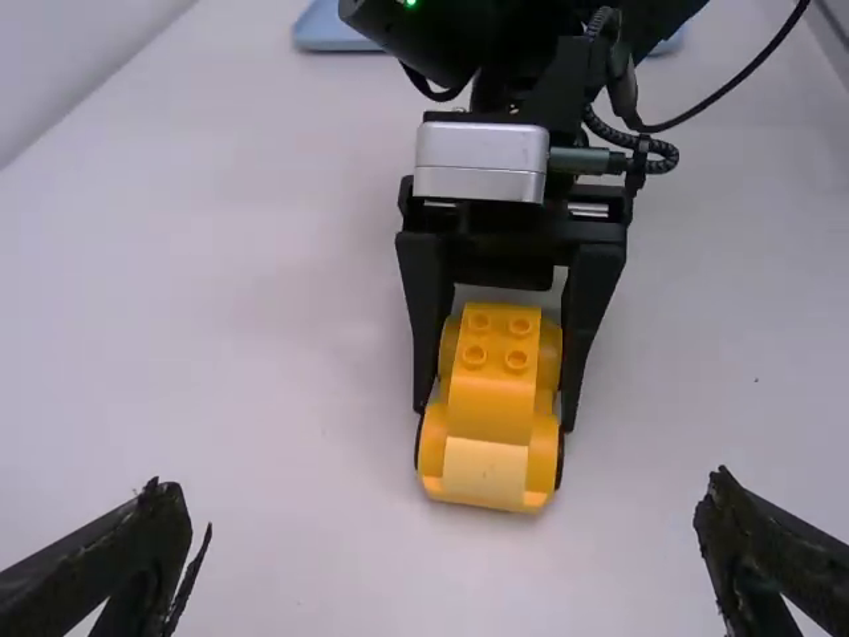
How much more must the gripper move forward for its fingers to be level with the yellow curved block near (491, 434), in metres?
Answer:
around 0.09 m
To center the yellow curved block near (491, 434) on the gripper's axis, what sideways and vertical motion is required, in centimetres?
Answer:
right 2 cm, down 6 cm
